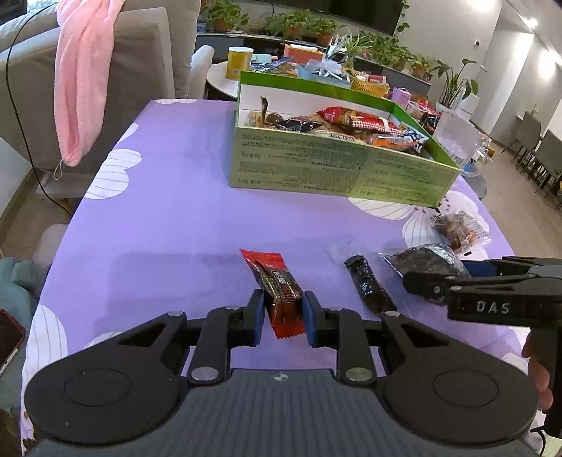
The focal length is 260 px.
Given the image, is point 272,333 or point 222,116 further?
point 222,116

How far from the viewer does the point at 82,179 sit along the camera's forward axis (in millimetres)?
650

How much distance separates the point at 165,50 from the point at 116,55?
9.3 centimetres

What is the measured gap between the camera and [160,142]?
0.293 m

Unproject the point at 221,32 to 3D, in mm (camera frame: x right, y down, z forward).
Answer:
(-509, -1738, 1725)

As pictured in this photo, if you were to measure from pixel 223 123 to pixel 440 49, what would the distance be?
10.299 feet

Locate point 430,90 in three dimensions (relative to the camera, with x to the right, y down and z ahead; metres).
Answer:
(1.717, -1.659, 2.319)

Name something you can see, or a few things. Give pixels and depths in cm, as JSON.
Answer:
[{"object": "green box", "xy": [337, 168], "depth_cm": 25.7}, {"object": "slim dark packet", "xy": [369, 284], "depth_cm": 20.1}, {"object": "red snack bar", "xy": [278, 284], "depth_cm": 14.6}]

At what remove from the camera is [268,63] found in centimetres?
88.3

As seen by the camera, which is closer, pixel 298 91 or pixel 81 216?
pixel 81 216

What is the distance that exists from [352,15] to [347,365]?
9.068ft

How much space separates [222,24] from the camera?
65.18 inches

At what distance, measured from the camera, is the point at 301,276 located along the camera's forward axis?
0.208 m

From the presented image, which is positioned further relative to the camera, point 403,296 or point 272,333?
point 403,296

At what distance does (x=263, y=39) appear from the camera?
1.782 meters

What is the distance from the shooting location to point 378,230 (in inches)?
10.36

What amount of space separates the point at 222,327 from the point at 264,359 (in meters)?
0.091

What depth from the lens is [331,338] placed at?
0.301ft
